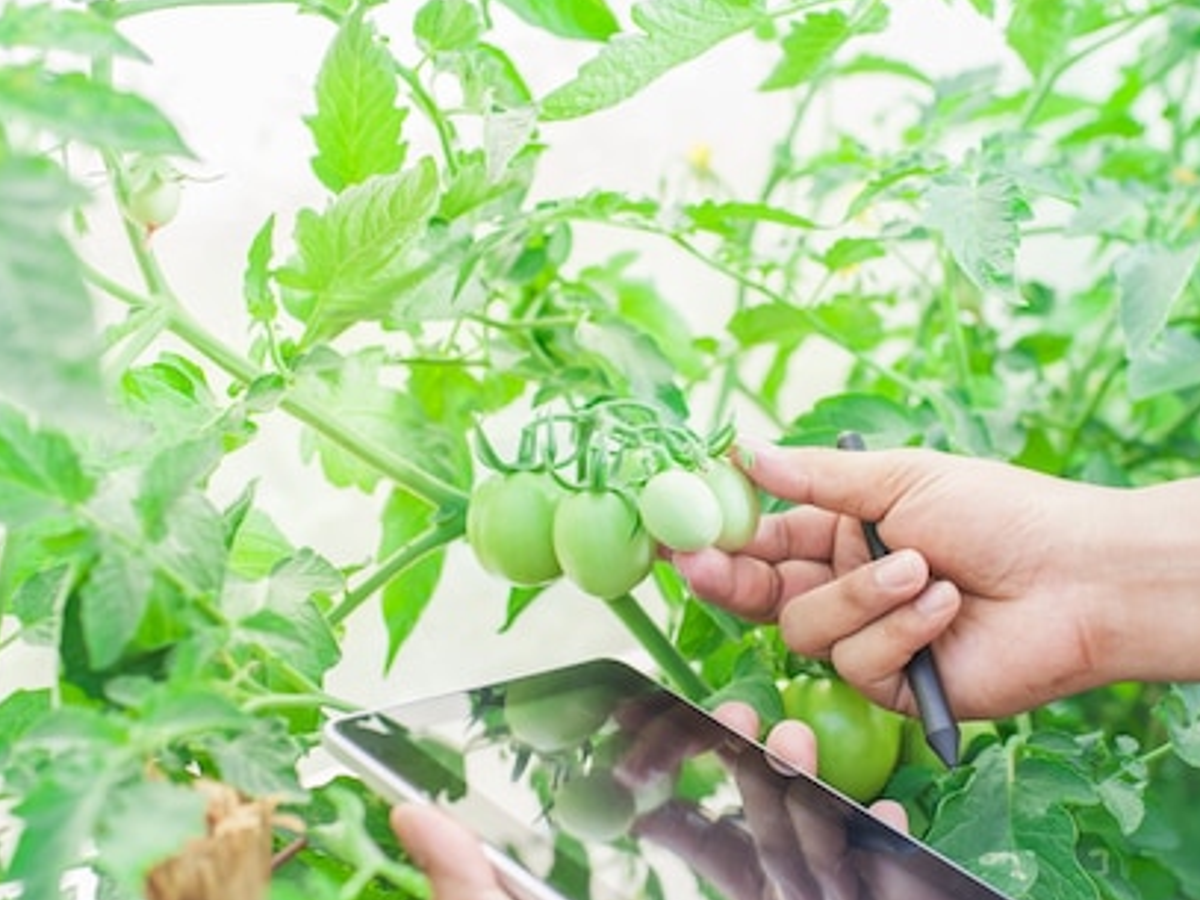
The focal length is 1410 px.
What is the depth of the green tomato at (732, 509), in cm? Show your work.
Edges: (725, 457), (742, 549)
Actual size ≈ 4.4 cm
Size in pixels = sqrt((742 - 725)^2 + (549 - 457)^2) = 94 px
Depth = focal length * actual size / size in pixels = 1410 * 4.4 / 94 = 66.0 cm
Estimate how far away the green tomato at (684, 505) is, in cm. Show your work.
Edges: (638, 510), (721, 510)
Actual size ≈ 3.6 cm
Size in pixels = 721 - 638 = 83 px
Depth = focal length * actual size / size in pixels = 1410 * 3.6 / 83 = 61.2 cm
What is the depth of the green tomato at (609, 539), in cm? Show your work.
Edges: (603, 491), (603, 601)
Actual size ≈ 4.9 cm
Size in pixels = 601 - 491 = 110 px
Depth = focal length * actual size / size in pixels = 1410 * 4.9 / 110 = 62.8 cm
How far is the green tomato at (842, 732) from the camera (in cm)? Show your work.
Edges: (780, 694), (897, 765)
Actual size ≈ 6.8 cm
Size in pixels = sqrt((897 - 780)^2 + (765 - 694)^2) = 137 px
Depth = focal length * actual size / size in pixels = 1410 * 6.8 / 137 = 70.0 cm
